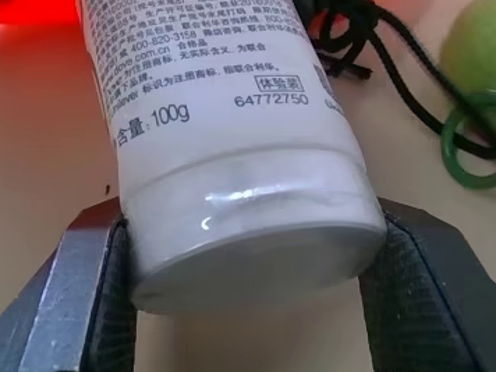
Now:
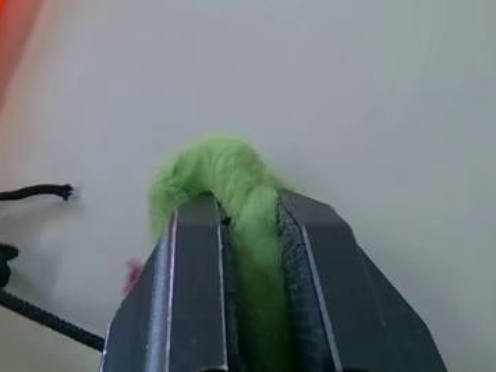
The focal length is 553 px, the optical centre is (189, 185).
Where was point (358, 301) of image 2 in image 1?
on the gripper
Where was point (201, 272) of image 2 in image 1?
on the gripper
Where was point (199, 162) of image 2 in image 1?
moved
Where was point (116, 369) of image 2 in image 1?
on the gripper
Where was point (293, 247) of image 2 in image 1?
on the gripper
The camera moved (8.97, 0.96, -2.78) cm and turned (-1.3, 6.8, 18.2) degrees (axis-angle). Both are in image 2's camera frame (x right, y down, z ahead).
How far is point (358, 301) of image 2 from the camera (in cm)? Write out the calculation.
Match in image 1: it moves with the camera, so can't triangulate
Depth by eye ≈ 6.5 cm
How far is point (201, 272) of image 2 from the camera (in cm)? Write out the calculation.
Match in image 1: it moves with the camera, so can't triangulate
Depth by eye ≈ 6.7 cm
